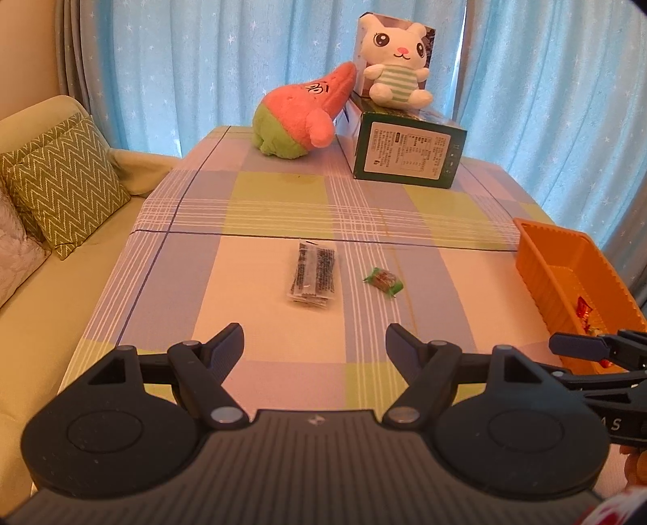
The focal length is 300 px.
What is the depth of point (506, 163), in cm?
76.1
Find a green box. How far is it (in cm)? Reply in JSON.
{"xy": [407, 156], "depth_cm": 49.9}
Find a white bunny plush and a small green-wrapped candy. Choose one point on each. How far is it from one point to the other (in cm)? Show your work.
White bunny plush: pixel (394, 73), depth: about 43.1 cm
Small green-wrapped candy: pixel (383, 280), depth: about 32.8 cm
Gap in the image plane: about 33.9 cm
Depth gap = 43.1 - 32.8 = 10.3 cm
Straight-line distance = sqrt(gap in the image plane^2 + depth gap^2) = sqrt(33.9^2 + 10.3^2) = 35.4 cm
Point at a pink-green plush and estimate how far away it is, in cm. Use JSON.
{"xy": [301, 117], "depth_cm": 49.9}
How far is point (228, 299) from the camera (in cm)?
30.3
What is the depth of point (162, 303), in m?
0.287
